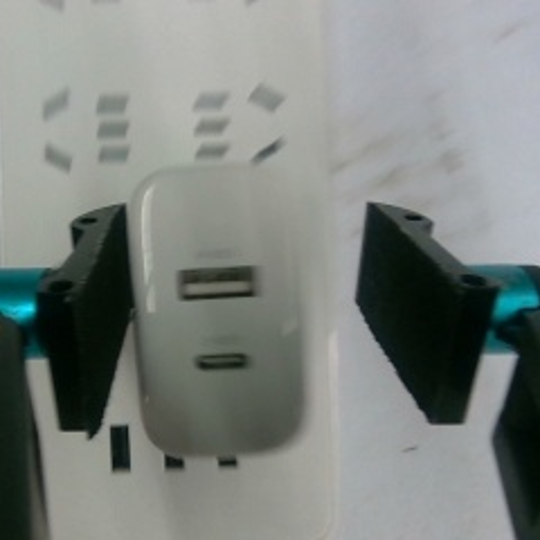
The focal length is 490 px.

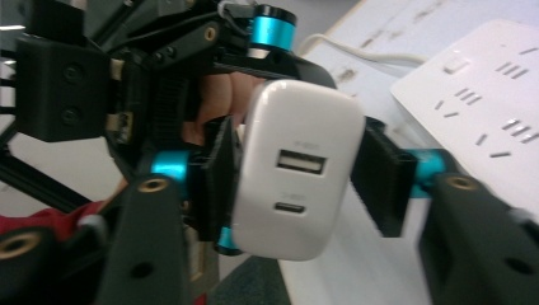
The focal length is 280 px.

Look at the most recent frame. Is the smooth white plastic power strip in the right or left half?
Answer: right
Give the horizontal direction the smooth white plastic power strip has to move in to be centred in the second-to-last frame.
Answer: right
